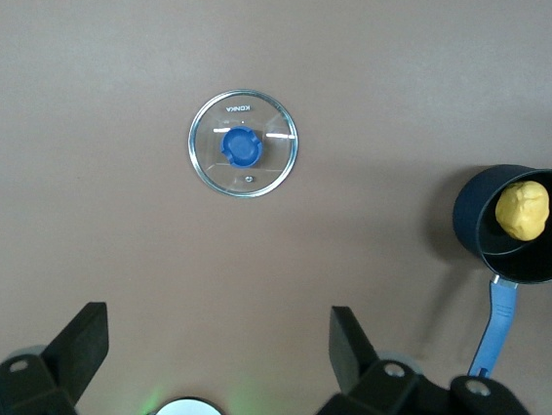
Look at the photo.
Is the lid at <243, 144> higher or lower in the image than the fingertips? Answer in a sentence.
The lid at <243, 144> is higher in the image.
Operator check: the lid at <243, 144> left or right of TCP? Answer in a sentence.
With respect to the fingers, the lid at <243, 144> is located on the right.
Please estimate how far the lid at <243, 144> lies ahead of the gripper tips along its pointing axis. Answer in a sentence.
Along where the gripper points, the separation between its tips and the lid at <243, 144> is 39.8cm.
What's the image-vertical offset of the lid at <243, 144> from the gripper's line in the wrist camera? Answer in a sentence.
In the tool frame, the up-or-down offset from the tool line to the lid at <243, 144> is 8.7cm up.
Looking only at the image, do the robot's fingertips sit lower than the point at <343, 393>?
No.
